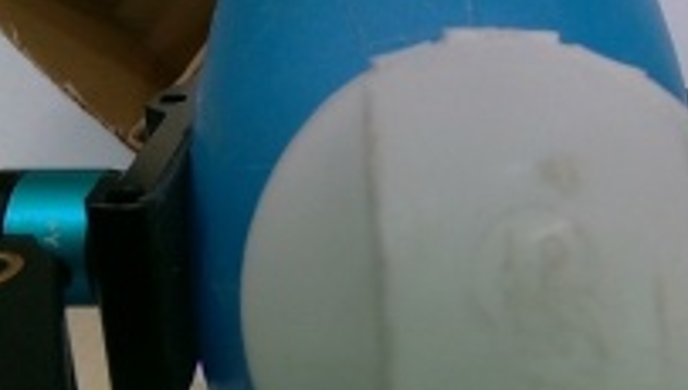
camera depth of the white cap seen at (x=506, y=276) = 0.056 meters
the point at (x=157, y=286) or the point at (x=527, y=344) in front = the point at (x=527, y=344)
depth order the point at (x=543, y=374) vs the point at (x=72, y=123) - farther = the point at (x=72, y=123)
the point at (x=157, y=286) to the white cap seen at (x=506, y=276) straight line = 0.043 meters
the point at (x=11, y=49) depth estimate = 0.418 meters
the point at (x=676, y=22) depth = 0.377 meters
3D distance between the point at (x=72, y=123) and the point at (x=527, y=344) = 0.402 meters
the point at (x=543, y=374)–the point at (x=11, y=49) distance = 0.427 meters
